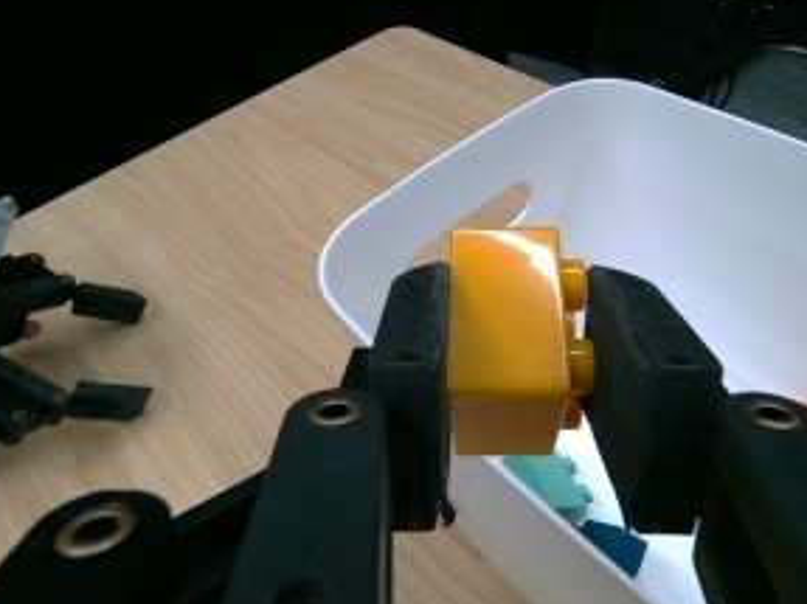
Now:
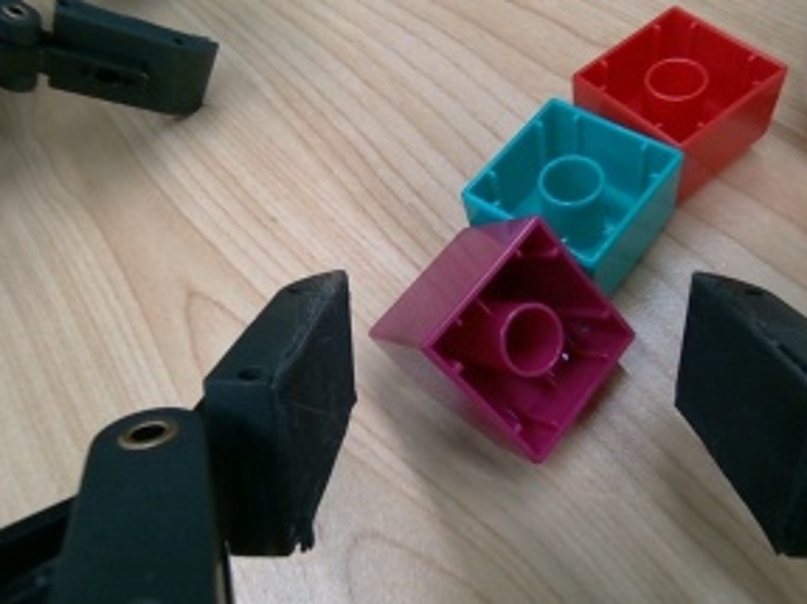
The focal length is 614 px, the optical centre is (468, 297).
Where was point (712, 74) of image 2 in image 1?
hidden
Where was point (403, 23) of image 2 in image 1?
[250, 367]
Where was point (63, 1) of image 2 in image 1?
[80, 384]
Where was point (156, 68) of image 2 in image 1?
[120, 404]
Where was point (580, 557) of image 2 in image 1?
out of view
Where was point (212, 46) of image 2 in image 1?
[149, 390]
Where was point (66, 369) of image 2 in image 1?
hidden
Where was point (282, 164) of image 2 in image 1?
[181, 450]
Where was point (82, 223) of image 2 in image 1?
[75, 482]
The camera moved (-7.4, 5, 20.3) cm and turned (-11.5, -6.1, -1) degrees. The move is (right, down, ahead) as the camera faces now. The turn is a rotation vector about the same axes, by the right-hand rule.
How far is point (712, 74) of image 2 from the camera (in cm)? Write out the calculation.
Same point in image 1: hidden, so can't triangulate
Estimated depth ~ 13.5 cm
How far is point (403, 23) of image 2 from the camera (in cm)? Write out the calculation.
Same point in image 1: (250, 367)
Lens distortion: small
Corrected for the turn = (250, 367) rotated by (11.5, 6.1, 1) degrees = (322, 240)
Disparity in y = 240 - 23 = 217 px
Pixels from centre = 240 - 297 = -57 px
Depth = (focal length * move down - pixels from centre * move ahead) / disparity = (614 * 5 - (-57) * 20.3) / 217 = (3070 - (-1157.1)) / 217 = 4227.1 / 217 = 19.5 cm
